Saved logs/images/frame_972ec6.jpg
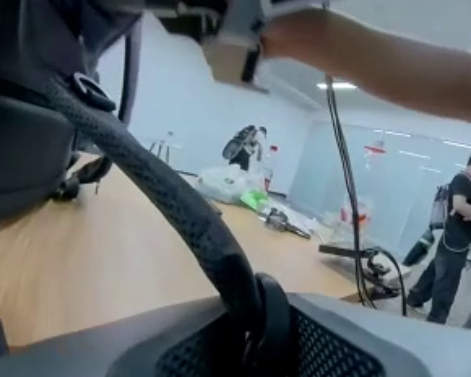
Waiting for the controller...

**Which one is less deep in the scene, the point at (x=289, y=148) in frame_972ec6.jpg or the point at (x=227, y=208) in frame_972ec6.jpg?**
The point at (x=227, y=208) in frame_972ec6.jpg.

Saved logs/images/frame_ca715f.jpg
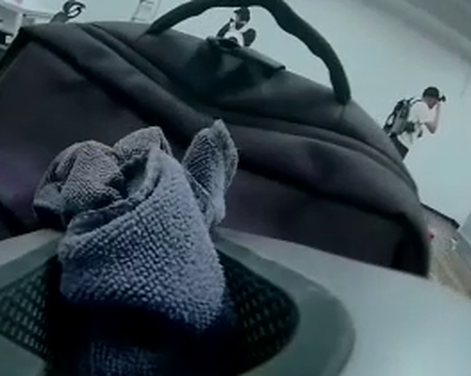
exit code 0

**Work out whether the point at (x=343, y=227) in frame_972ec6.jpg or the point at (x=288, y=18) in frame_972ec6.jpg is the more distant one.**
The point at (x=343, y=227) in frame_972ec6.jpg.

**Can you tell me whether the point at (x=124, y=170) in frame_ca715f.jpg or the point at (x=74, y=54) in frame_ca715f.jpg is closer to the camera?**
The point at (x=124, y=170) in frame_ca715f.jpg.

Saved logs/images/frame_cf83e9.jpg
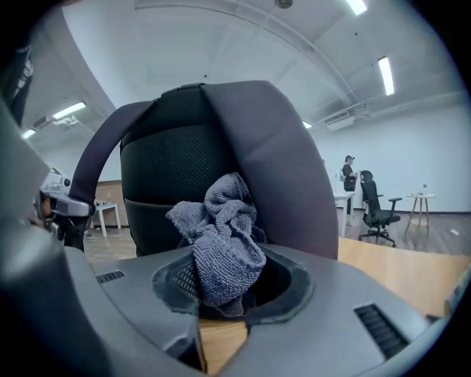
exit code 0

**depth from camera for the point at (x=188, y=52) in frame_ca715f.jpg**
0.6 ft.

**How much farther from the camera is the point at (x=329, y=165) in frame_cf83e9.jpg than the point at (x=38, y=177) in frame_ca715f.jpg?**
10.7 ft.

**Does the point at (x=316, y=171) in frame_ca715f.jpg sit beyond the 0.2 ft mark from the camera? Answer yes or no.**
Yes.

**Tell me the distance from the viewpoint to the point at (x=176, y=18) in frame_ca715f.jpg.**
0.6 ft.

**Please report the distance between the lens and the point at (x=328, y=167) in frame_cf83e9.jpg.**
11.2 ft.

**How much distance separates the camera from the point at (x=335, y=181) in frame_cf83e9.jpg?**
10.4 ft.

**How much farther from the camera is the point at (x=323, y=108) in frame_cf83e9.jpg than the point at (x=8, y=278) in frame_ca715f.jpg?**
8.4 ft.

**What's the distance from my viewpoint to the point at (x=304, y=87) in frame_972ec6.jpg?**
18.8 ft.

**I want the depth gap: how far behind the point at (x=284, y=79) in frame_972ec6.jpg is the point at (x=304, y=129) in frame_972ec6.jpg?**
3.9 ft.

